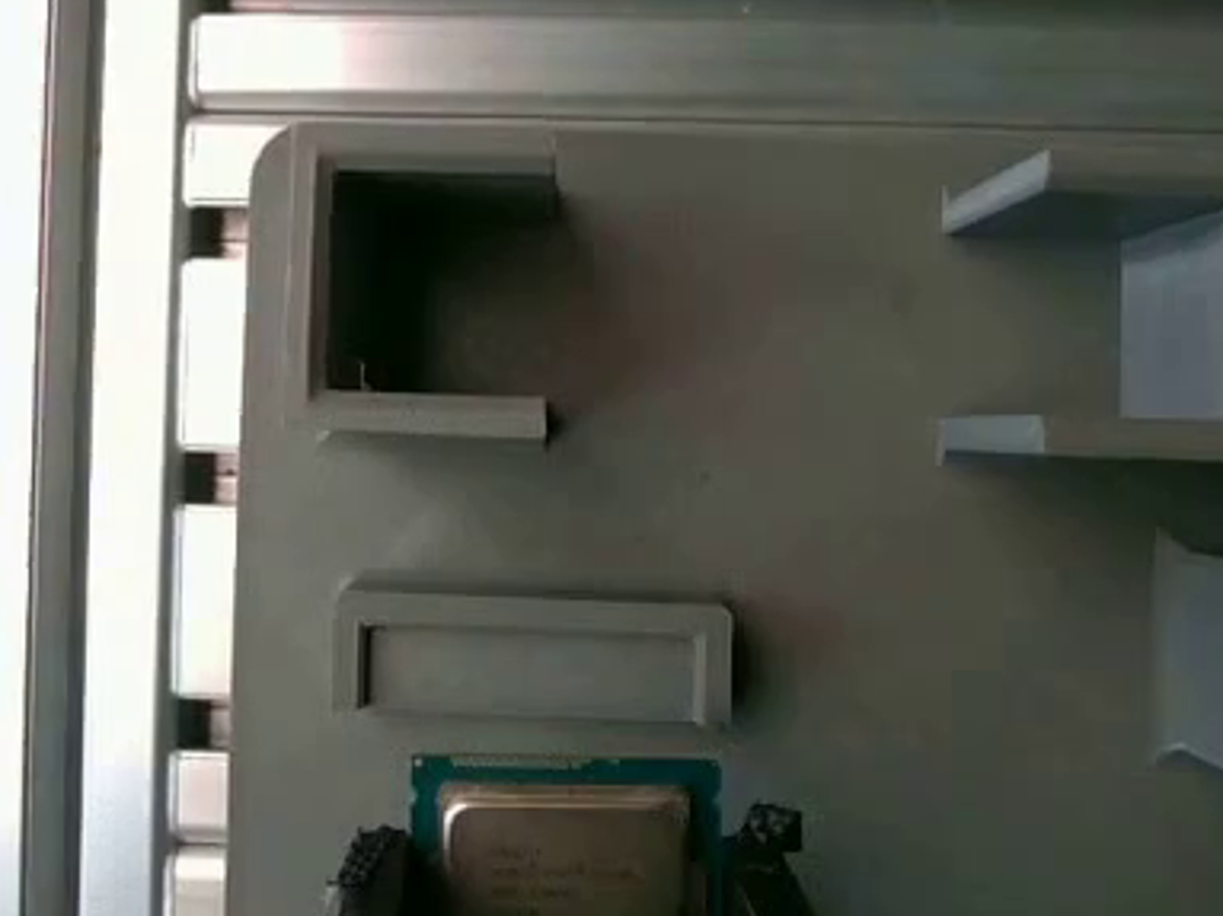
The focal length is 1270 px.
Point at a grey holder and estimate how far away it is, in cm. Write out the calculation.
Position in the image: (1211, 237)
Opposite edges: (1124, 456), (1128, 150)
Span in pixels = √((1128 − 1124)² + (456 − 150)²) = 306 px
Actual span ≈ 3.8 cm
Distance = focal length × actual span ÷ span in pixels = 1270 × 3.8 ÷ 306 = 15.8 cm
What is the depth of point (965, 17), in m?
0.205
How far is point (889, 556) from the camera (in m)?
0.194
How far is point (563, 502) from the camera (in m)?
0.197
